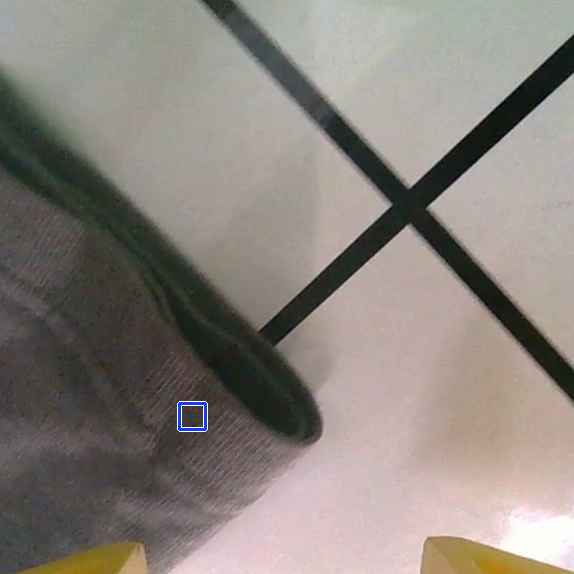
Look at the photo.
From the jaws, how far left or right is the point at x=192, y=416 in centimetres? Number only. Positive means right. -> -1.7
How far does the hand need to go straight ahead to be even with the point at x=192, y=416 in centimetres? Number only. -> 2.8
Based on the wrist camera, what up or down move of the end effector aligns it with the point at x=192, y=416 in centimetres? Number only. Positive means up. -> +1.1
